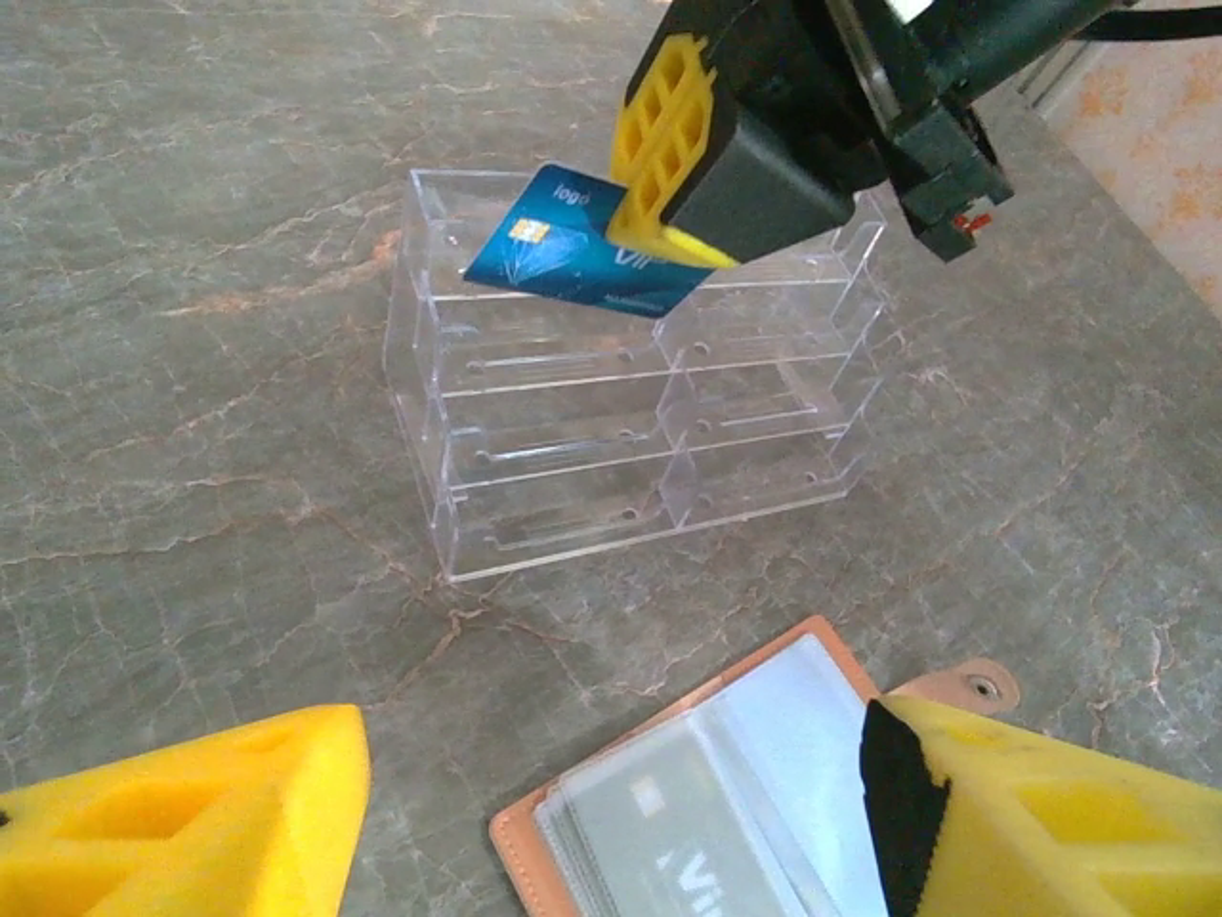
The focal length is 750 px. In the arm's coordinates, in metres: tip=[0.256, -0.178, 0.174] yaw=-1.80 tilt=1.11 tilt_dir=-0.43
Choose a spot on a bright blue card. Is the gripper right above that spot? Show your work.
Bright blue card: pixel (569, 241)
Where the gripper would land: (418, 882)
Offset right in the picture ≈ 0.008 m
Offset up in the picture ≈ 0.164 m
Picture right, in the arm's axes = (cos(yaw), sin(yaw)) = (cos(-1.80), sin(-1.80)) = (-0.227, -0.974)
Picture up, in the arm's axes = (-sin(yaw), cos(yaw)) = (0.974, -0.227)
Move = offset right × picture right + offset up × picture up = 0.008 × (-0.227, -0.974) + 0.164 × (0.974, -0.227) = (0.158, -0.045) m
Target = tip + move = (0.256, -0.178) + (0.158, -0.045) = (0.414, -0.223) m
Distance to move = √(0.158² + (-0.045)²) = 0.164 m
Lined up (within 0.02 m)? 0.164 ≥ 0.02, so no
